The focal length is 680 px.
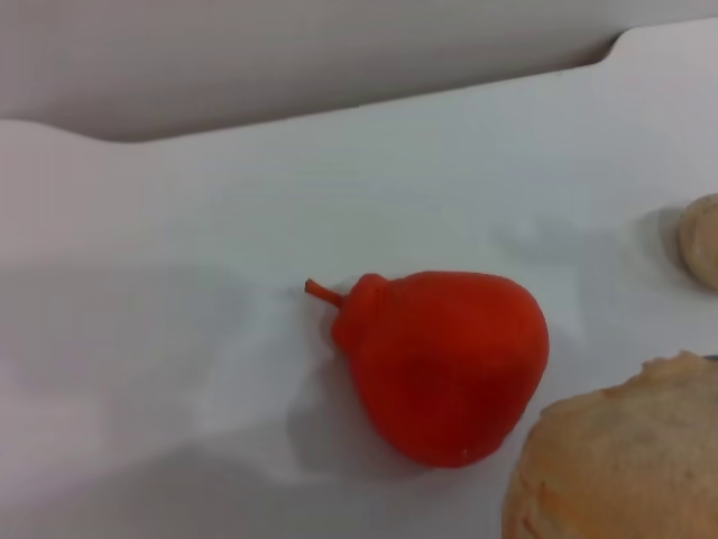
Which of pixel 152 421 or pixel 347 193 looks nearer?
pixel 152 421

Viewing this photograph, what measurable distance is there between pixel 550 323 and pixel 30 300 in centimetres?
23.8

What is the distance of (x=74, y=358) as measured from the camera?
26.9cm

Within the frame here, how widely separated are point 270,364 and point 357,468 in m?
0.06

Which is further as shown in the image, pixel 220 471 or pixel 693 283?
pixel 693 283

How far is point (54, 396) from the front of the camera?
260 mm

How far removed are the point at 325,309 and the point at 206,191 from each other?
0.258 ft

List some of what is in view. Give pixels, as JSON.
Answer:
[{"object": "bread", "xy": [617, 455]}]

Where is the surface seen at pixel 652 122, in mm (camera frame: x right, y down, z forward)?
(190, -95, 437)

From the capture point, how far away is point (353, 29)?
13.67 inches

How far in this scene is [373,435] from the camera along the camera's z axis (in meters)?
0.29

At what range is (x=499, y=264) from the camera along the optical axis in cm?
35.2

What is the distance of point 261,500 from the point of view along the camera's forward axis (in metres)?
0.27

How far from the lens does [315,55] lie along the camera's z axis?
1.159 feet

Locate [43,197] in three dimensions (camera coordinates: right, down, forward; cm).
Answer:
(-13.2, -3.2, 29.5)

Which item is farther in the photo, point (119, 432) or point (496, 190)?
point (496, 190)

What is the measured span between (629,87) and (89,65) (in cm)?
32.9

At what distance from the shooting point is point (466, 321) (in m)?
0.26
